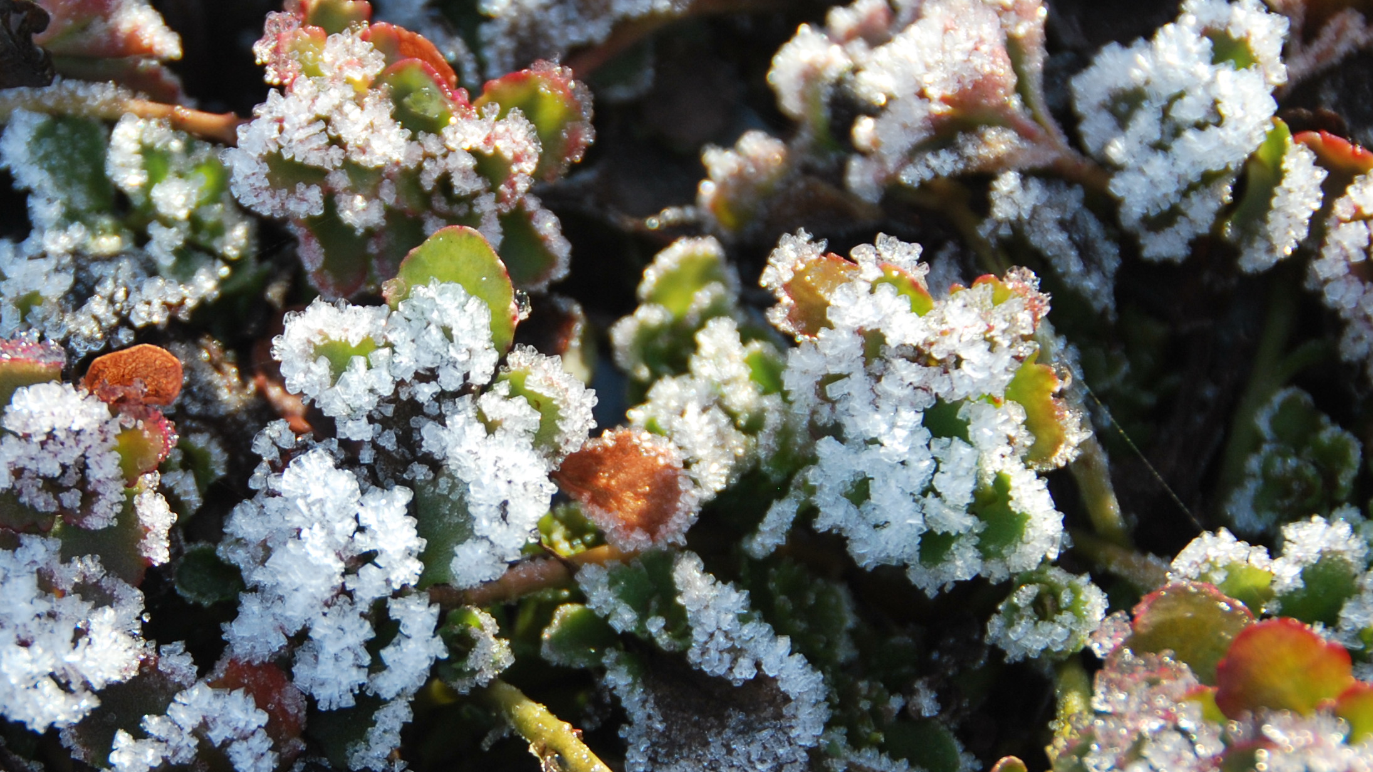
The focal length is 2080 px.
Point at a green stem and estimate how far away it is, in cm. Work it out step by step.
Position in the image: (1260, 380)
Edge pixels: (1221, 509), (1292, 266)
Span in the image = √((1292 − 1221)² + (509 − 266)²) = 253 px
Real span ≈ 2.3 cm
Depth = focal length × real span / span in the image = 2080 × 2.3 / 253 = 18.9 cm
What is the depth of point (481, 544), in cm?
16.2
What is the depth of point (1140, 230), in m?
0.18
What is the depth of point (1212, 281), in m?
0.19
